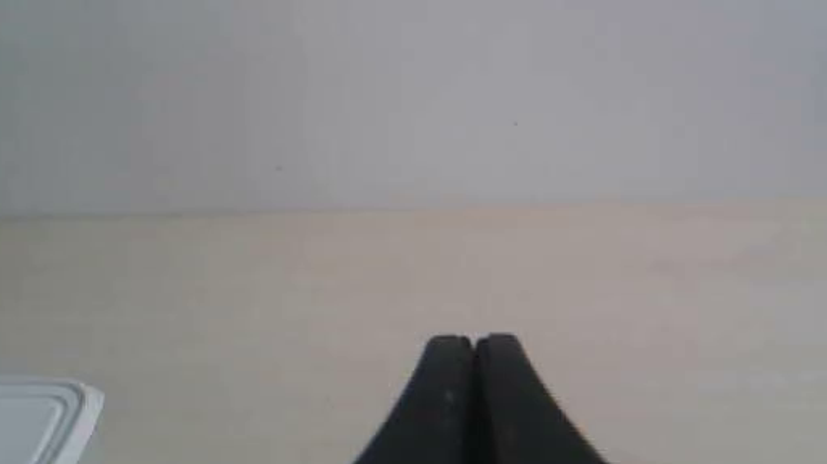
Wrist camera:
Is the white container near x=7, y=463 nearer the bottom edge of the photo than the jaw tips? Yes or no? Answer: yes
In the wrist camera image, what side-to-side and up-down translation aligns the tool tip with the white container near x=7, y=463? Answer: 0.225 m left / 0.201 m down
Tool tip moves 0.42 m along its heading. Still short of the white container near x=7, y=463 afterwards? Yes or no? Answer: no
